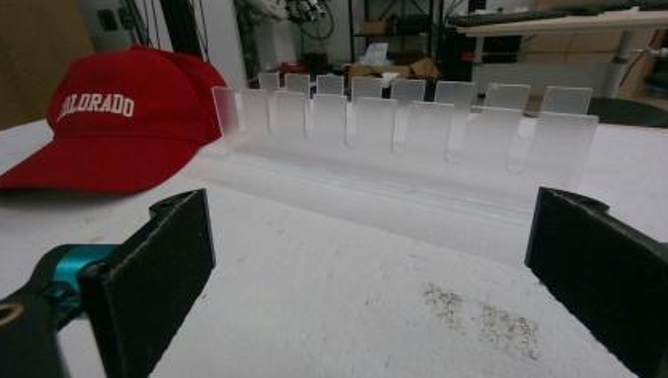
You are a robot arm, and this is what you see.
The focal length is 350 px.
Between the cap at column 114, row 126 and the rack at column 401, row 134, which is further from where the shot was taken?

The cap.

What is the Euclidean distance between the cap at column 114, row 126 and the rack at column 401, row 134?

It comes to 0.262 m.

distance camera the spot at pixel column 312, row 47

The depth is 3.659 m.

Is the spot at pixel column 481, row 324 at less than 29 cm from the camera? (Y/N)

Y

